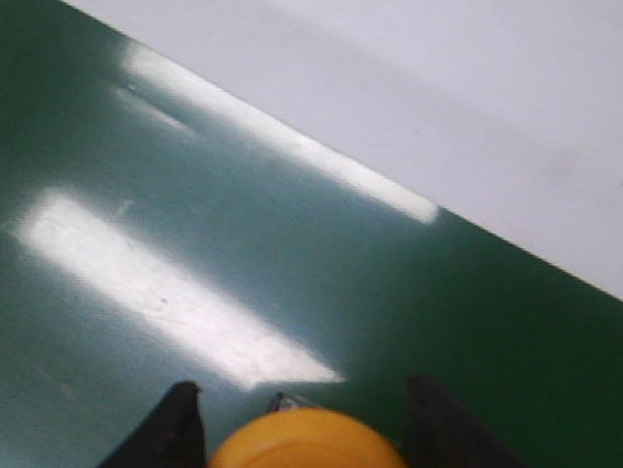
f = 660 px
I'd like to know the distance between the spot at pixel (514,376) and the spot at pixel (159,315). Measure in cm. No need to be exact. Leave out the unit. -> 11
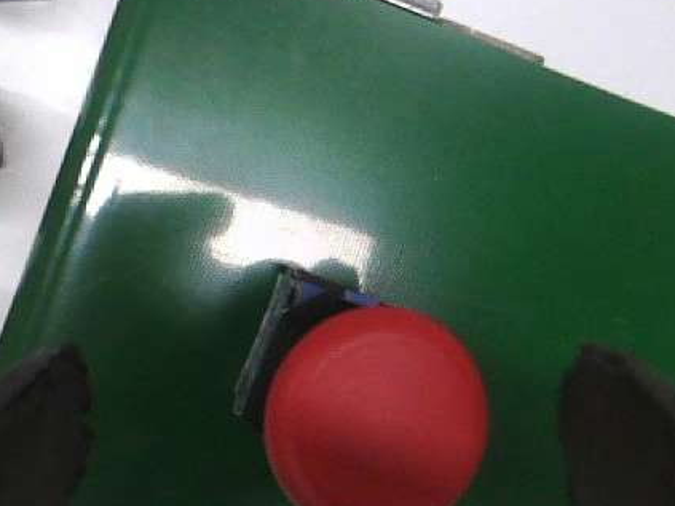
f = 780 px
I'd like to know the distance between the spot at pixel (174,128) and the spot at pixel (556,160). Measure in cm. No need to be exact. Leave out the unit. -> 10
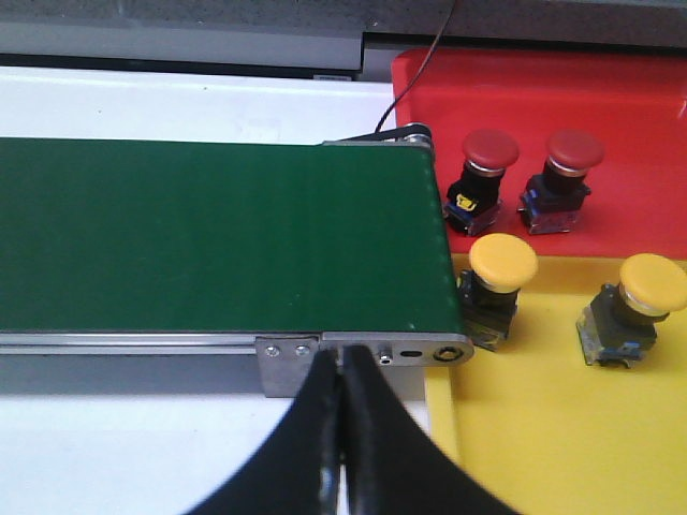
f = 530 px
I'd like to know the distance between the yellow tray at (536,428) and the red tray at (624,90). Measure in cm. No need to be exact. Leave out the unit. -> 38
